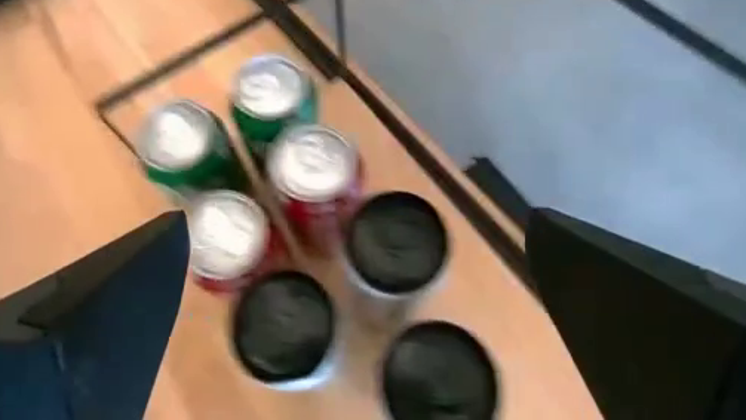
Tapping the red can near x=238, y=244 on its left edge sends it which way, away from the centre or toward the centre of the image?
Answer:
toward the centre
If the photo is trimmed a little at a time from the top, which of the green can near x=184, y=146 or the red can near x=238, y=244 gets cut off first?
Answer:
the green can
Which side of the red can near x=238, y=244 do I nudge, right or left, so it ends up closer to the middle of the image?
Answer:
left
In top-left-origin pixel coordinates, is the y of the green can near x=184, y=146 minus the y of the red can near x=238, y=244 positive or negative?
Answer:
negative
